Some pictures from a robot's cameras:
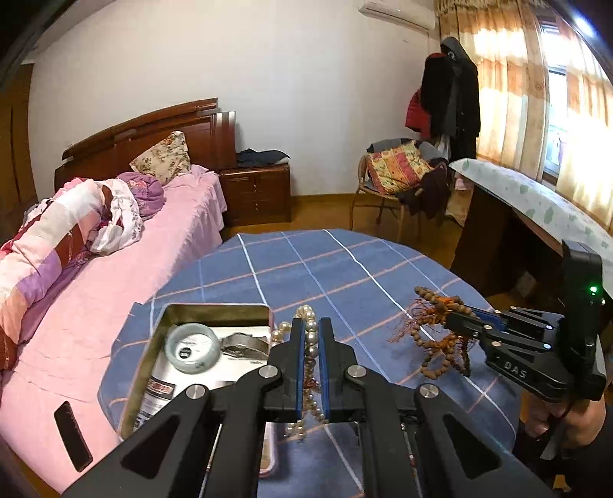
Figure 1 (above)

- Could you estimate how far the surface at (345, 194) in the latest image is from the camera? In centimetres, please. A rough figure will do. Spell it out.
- two hundred twenty-eight centimetres
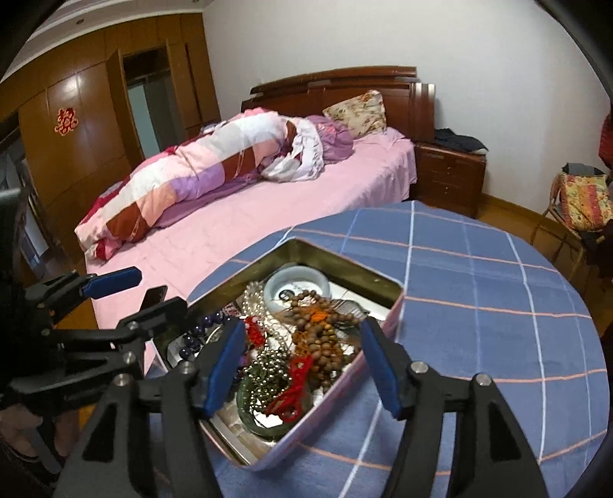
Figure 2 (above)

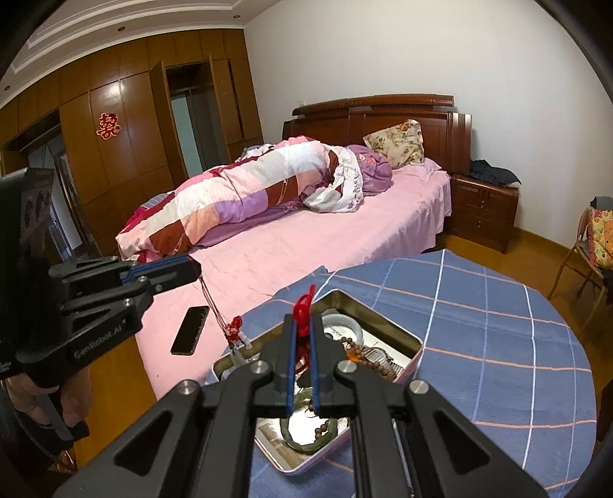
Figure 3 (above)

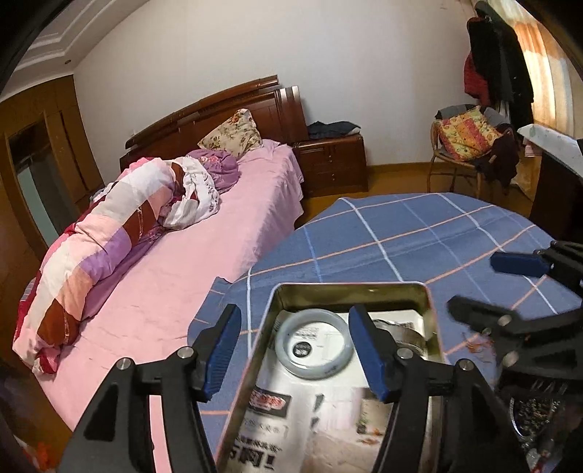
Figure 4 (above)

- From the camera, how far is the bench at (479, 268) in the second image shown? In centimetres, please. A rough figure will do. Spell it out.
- twenty-four centimetres
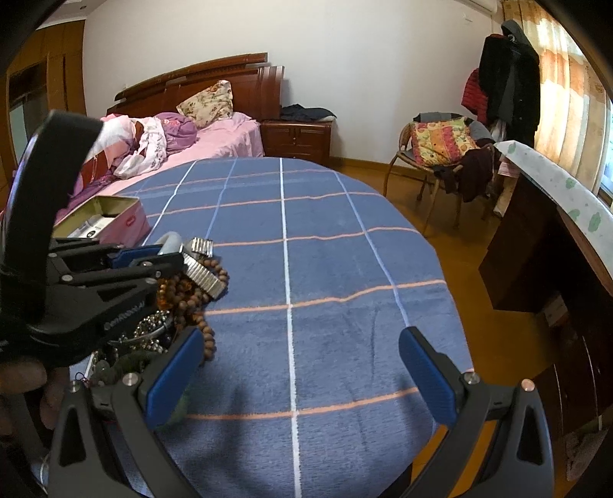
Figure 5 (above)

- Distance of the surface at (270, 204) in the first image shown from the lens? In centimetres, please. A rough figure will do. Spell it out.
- one hundred seventy-seven centimetres
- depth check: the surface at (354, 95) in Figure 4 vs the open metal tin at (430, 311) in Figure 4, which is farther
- the surface at (354, 95) in Figure 4
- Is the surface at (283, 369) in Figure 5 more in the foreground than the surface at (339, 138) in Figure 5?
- yes
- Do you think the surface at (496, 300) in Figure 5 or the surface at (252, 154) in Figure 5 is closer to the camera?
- the surface at (496, 300) in Figure 5
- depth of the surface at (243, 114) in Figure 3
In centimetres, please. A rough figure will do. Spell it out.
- two hundred sixty-five centimetres
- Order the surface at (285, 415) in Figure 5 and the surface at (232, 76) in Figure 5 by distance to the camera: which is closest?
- the surface at (285, 415) in Figure 5
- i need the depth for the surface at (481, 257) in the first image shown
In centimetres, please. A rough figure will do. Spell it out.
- one hundred five centimetres
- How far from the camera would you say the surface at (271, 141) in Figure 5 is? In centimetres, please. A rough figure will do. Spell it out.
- one hundred fifty-nine centimetres
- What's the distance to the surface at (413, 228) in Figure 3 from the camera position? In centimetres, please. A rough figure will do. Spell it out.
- ninety-six centimetres
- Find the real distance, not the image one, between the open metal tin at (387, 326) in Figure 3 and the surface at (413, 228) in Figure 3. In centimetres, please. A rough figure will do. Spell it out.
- eighty-four centimetres
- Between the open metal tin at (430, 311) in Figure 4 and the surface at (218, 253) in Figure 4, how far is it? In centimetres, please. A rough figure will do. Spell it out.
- fifty-nine centimetres
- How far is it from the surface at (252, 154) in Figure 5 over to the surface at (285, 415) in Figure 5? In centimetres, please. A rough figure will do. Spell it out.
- one hundred sixty-one centimetres
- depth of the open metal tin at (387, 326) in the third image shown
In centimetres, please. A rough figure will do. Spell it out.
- twenty-six centimetres
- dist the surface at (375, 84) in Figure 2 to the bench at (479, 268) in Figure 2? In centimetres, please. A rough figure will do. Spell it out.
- one hundred eighty centimetres
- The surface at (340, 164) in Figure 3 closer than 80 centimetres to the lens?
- no
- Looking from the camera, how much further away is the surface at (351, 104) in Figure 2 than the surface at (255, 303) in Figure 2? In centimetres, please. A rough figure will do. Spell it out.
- one hundred nineteen centimetres
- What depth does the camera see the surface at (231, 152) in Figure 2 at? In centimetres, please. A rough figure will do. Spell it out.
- eighty-five centimetres
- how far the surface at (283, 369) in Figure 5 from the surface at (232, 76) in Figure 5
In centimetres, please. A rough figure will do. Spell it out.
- two hundred seven centimetres
